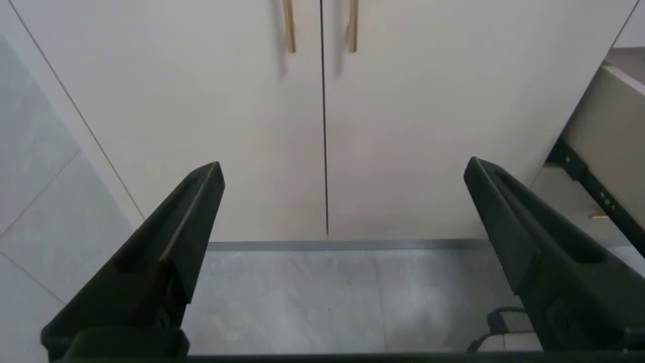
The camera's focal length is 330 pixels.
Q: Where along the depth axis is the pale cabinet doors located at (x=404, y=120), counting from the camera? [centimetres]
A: Approximately 53cm.
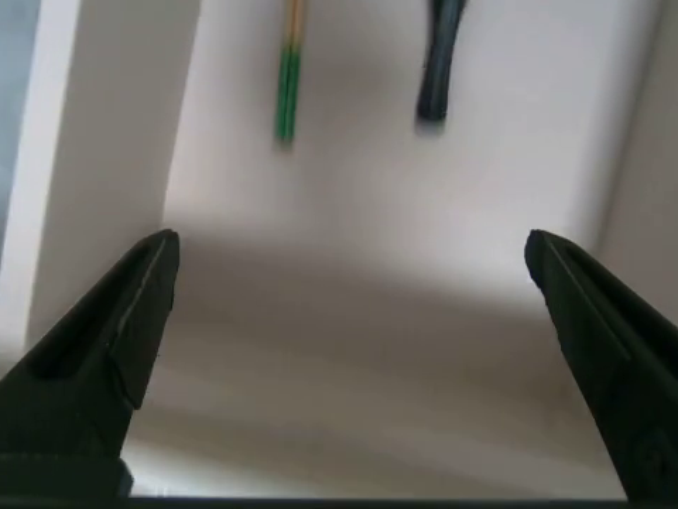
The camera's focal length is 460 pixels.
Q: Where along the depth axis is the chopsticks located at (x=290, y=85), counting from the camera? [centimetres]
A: Approximately 35cm.
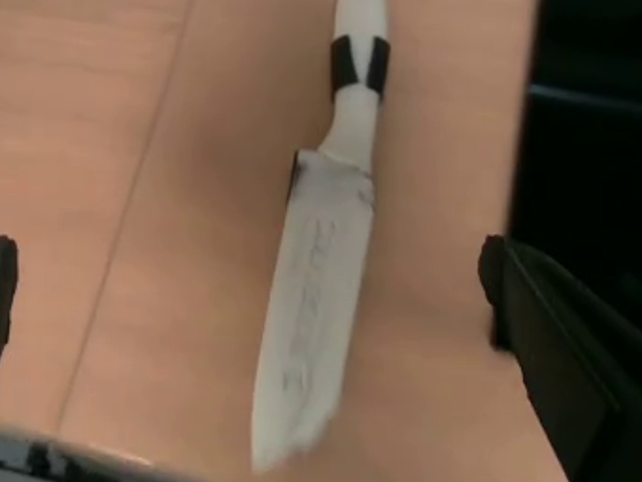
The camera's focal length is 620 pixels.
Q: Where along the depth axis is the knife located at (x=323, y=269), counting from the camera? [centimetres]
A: Approximately 31cm.
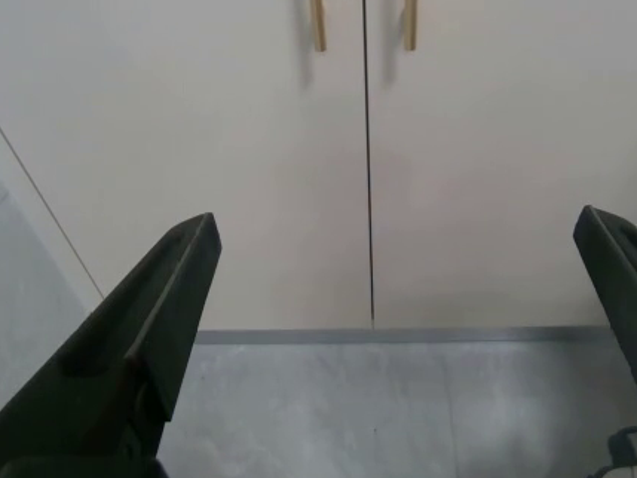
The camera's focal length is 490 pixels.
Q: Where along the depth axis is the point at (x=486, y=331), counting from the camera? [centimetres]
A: Approximately 84cm.
